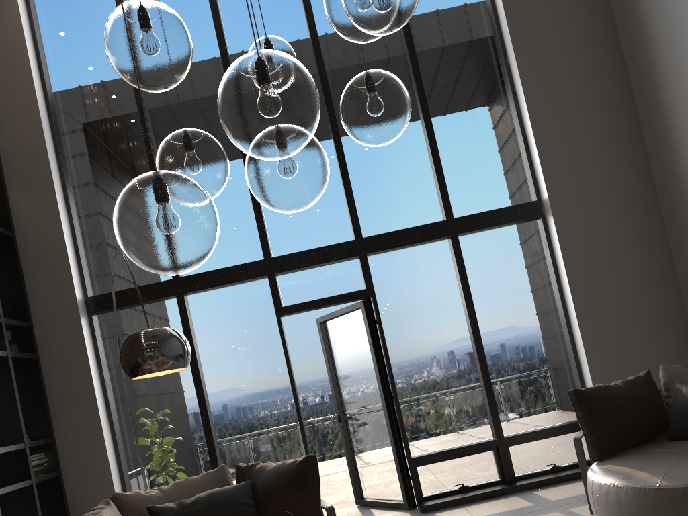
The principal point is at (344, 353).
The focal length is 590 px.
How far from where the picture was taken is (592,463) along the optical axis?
162 inches

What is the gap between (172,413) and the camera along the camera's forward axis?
5.43m

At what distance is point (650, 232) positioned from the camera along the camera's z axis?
17.1 ft

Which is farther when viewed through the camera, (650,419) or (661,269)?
(661,269)

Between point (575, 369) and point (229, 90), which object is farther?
point (575, 369)

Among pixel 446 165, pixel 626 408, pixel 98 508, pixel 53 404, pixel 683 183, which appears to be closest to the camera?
pixel 98 508

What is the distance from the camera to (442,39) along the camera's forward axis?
5582 millimetres

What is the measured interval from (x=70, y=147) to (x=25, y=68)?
738mm

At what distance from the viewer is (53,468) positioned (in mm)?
5095

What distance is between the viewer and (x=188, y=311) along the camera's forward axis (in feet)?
17.8

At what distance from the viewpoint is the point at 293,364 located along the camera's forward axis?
23.0 meters

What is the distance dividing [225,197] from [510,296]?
2819 mm

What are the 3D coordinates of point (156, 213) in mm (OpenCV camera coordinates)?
(-400, -299, 1253)

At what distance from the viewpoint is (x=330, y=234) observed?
5499mm

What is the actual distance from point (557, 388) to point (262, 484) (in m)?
3.08

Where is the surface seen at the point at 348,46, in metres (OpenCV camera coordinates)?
(0.04, -2.91, 5.58)

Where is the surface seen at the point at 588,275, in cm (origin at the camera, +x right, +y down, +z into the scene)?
(217, -70, 521)

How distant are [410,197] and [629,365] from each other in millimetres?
2477

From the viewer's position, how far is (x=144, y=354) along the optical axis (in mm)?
2596

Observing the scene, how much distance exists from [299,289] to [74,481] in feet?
8.56

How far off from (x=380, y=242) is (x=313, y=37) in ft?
6.64

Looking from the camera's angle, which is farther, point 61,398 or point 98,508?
point 61,398

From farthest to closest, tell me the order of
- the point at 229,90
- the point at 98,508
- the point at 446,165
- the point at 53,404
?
the point at 446,165 → the point at 53,404 → the point at 98,508 → the point at 229,90
